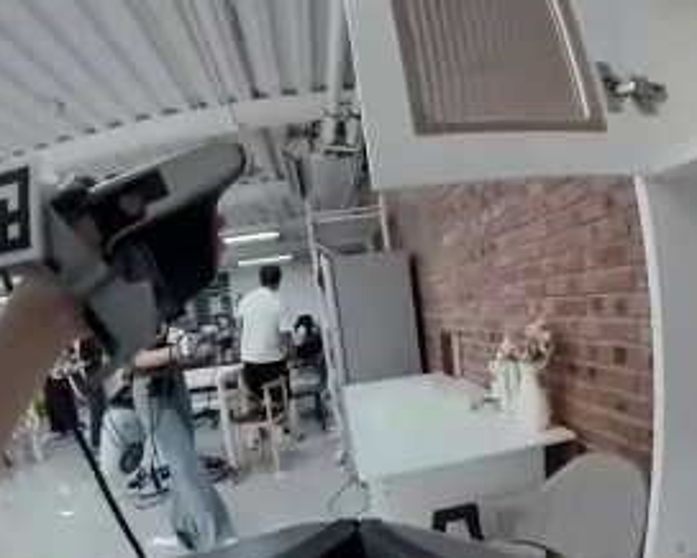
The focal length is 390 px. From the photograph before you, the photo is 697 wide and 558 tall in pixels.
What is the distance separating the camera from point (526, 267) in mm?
1191

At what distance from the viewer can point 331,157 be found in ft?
11.901

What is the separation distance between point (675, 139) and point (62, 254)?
57.7 cm

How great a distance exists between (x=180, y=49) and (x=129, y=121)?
1016mm

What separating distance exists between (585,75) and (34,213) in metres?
0.497

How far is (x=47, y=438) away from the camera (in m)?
3.464

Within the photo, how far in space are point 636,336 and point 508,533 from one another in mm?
574

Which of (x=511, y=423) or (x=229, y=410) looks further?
(x=229, y=410)

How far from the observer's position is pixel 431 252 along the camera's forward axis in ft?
7.171

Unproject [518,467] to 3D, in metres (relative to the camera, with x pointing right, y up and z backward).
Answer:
(0.459, -0.497, -0.905)

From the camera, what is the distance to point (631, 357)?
29.03 inches

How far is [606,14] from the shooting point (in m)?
0.367

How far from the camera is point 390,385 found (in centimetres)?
190.2

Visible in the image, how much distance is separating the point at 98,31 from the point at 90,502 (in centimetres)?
326.7

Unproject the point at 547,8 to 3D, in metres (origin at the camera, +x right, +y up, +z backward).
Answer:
(0.214, 0.308, -0.367)

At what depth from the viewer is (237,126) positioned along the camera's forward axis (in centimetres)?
302.4

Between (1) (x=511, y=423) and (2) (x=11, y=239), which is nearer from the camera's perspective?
(2) (x=11, y=239)

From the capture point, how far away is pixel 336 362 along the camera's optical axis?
2.485 m

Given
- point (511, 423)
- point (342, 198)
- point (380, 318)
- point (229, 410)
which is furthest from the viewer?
point (342, 198)

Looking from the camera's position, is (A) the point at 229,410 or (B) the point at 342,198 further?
(B) the point at 342,198

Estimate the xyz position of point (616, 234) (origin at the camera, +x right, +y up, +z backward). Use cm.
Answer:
(60.0, 11.7, -77.5)

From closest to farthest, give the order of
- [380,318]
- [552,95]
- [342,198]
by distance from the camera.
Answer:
[552,95] < [380,318] < [342,198]

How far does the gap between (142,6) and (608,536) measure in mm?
2858
